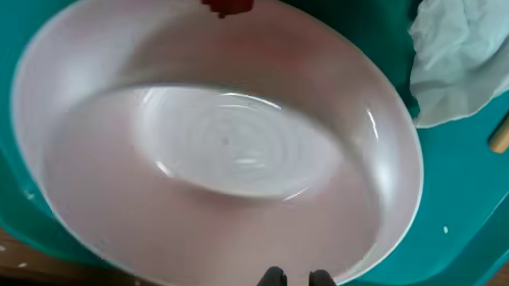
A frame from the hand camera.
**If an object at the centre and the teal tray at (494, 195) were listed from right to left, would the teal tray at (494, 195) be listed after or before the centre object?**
Before.

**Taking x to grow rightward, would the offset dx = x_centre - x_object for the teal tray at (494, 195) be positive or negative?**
Negative.

